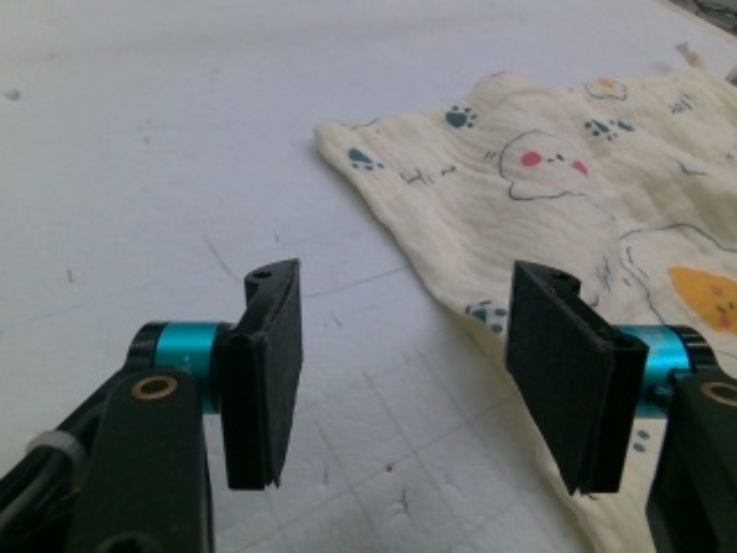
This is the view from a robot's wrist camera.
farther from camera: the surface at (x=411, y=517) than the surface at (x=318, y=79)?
No
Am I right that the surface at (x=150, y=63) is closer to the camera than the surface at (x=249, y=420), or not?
No
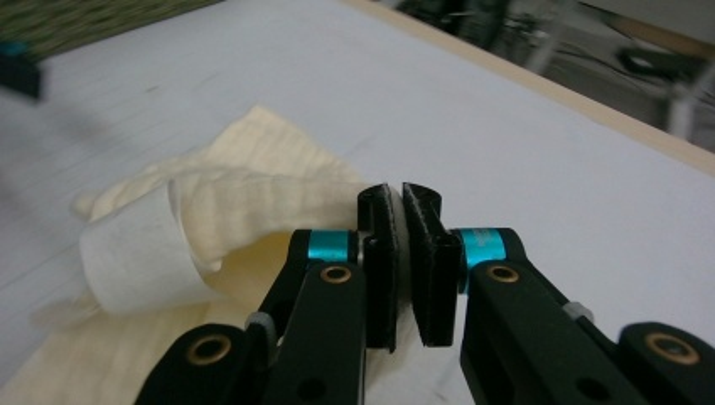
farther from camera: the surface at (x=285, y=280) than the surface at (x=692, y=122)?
No
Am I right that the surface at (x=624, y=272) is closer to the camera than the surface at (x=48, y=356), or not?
No
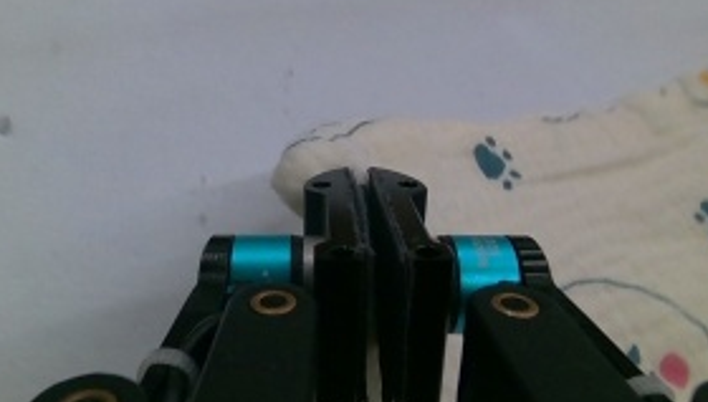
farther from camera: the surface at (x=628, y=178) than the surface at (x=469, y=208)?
Yes
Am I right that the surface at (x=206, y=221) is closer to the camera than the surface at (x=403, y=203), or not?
No
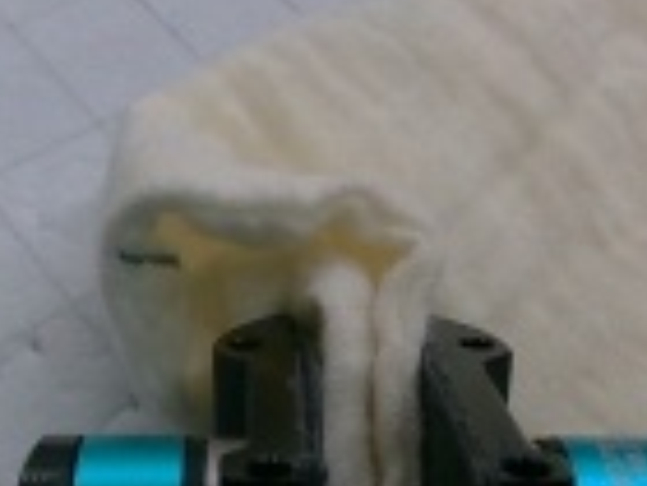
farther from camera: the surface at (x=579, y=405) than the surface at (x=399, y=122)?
No
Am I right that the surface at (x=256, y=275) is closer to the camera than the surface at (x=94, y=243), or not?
Yes
